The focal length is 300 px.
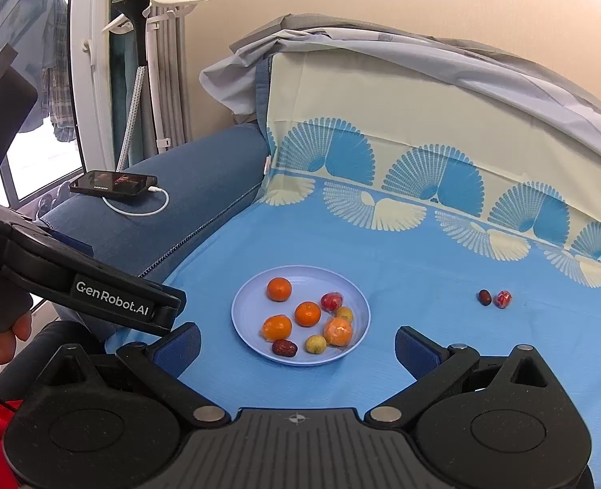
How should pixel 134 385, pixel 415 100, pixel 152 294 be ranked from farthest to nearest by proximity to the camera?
pixel 415 100
pixel 152 294
pixel 134 385

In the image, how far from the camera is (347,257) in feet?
1.919

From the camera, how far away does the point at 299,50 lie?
706 millimetres

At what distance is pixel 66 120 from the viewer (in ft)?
5.001

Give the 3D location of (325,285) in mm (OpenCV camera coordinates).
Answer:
(41, 67, 493)

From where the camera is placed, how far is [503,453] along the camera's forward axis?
3.6 cm

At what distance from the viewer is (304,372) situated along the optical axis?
35.6cm

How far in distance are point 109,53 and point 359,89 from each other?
0.882 meters

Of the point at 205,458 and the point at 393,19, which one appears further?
the point at 393,19

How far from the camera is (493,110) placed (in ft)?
1.937

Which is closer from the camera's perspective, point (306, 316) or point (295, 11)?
point (306, 316)

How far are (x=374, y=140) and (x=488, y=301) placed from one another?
484 mm

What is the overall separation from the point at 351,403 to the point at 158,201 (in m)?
0.417

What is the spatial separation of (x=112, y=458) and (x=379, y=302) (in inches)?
18.84

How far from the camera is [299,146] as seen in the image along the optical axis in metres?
0.788

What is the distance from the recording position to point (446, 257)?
586 mm

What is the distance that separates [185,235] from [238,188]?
21.4 centimetres

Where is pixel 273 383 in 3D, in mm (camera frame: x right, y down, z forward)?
(-33, 171, 342)

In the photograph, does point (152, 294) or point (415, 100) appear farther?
point (415, 100)

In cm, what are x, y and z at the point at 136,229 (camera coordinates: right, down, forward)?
(-25.5, -2.6, 41.6)

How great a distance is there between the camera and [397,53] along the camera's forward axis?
60.9cm

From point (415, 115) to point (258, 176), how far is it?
0.445m

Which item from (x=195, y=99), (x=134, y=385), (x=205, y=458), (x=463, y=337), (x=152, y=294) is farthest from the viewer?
(x=195, y=99)
